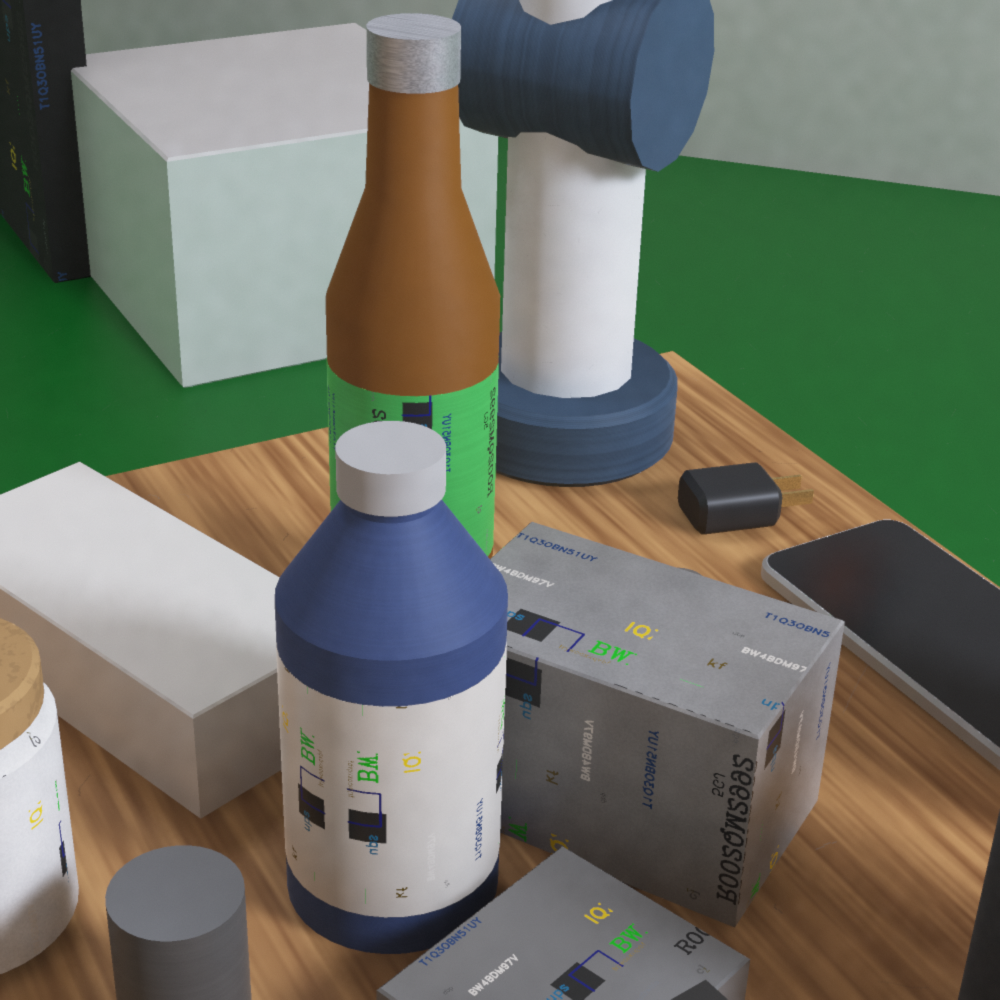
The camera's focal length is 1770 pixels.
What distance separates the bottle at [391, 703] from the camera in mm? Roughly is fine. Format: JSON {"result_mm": 483}
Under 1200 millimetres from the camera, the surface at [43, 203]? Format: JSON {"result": false}
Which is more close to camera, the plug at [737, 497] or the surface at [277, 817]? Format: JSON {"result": "surface at [277, 817]"}
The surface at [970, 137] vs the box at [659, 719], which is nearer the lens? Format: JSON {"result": "box at [659, 719]"}
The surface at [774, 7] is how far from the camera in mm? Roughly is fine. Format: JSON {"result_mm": 3238}
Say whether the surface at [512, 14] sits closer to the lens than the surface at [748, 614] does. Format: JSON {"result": false}
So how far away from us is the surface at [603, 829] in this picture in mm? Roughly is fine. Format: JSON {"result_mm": 553}
